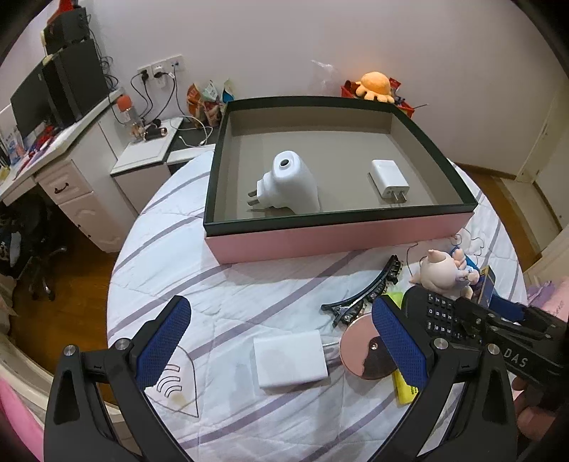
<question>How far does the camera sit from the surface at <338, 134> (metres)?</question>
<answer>0.318 metres</answer>
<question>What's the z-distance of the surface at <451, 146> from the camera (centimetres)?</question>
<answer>121.8 centimetres</answer>
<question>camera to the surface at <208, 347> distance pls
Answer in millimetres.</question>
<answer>155 millimetres</answer>
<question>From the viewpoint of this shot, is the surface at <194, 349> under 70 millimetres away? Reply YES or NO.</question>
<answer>NO</answer>
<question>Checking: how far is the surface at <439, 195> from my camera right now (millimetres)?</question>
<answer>232 millimetres</answer>
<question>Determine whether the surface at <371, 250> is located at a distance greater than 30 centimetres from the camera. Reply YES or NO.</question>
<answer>NO</answer>
